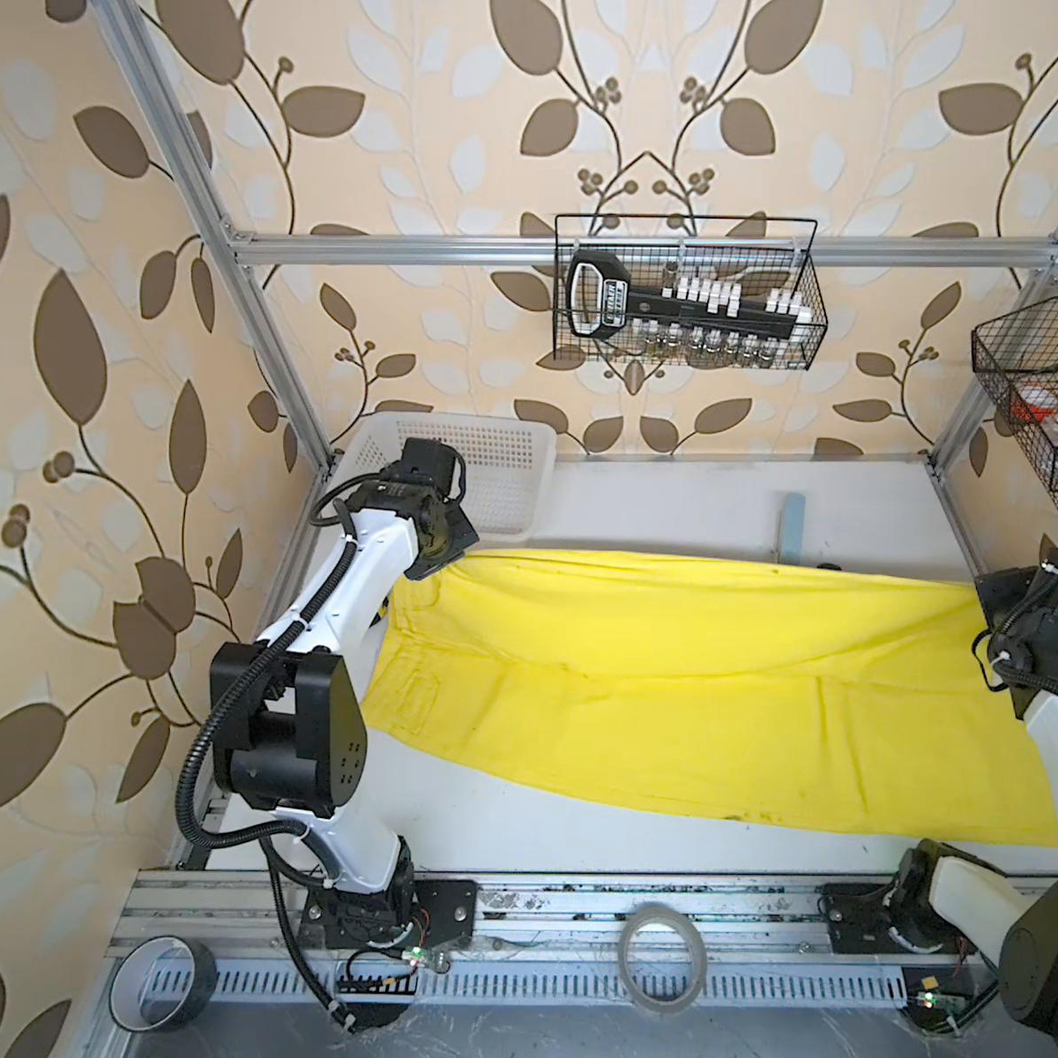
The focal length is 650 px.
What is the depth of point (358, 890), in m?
0.637
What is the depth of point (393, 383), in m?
1.132
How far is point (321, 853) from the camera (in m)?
0.569
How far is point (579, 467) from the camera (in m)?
1.232
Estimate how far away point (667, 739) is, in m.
0.889
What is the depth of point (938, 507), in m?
1.160
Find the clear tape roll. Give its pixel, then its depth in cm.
(656, 911), 78.0 cm
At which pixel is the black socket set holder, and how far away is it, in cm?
(602, 296), 86.2 cm
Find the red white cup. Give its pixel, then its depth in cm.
(1035, 403), 82.3 cm
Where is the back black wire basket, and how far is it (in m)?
(735, 290), 0.829 m
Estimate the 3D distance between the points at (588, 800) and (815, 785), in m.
0.298
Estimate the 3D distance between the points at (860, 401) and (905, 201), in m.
0.355
